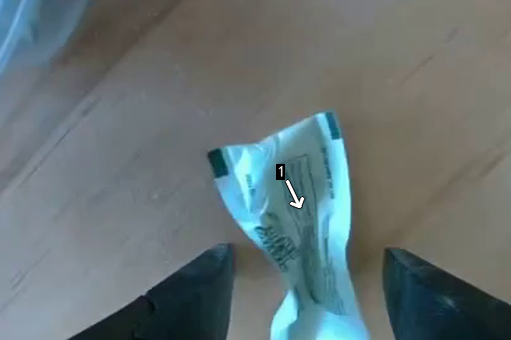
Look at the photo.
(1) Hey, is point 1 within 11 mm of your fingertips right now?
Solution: No.
